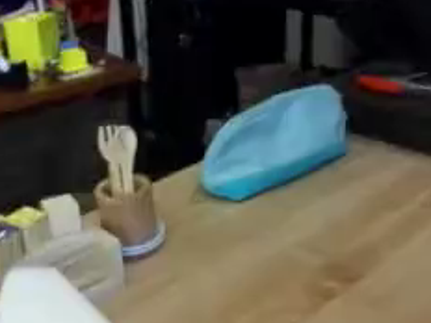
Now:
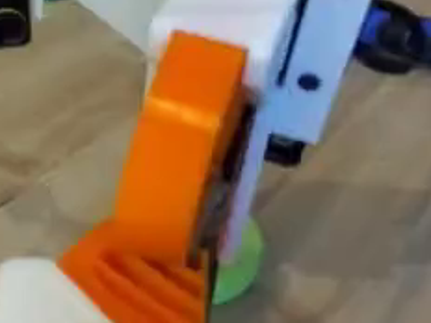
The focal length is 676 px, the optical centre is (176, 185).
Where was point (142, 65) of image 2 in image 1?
[316, 267]
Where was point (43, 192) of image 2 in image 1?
out of view
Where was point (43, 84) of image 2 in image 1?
[227, 286]
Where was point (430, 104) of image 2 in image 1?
out of view
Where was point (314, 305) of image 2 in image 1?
out of view
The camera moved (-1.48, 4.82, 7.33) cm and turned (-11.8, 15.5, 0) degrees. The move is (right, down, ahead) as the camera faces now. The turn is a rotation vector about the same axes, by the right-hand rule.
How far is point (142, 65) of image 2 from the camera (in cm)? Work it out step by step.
In image 1: (316, 267)
Lens distortion: small
With the camera's turn undone = (316, 267) rotated by (11.8, -15.5, 0) degrees = (130, 126)
Parallax in y = 126 - 65 = 61 px
Pixels from centre = 126 - 185 = -59 px
Depth = (focal length × move down - pixels from centre × move ahead) / parallax = (676 × 4.82 - (-59) × 7.33) / 61 = (3258.32 - (-432.47)) / 61 = 3690.79 / 61 = 60.5 cm
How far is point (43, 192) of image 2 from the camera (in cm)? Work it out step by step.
In image 1: out of view, so can't triangulate
Depth ≈ 45.1 cm
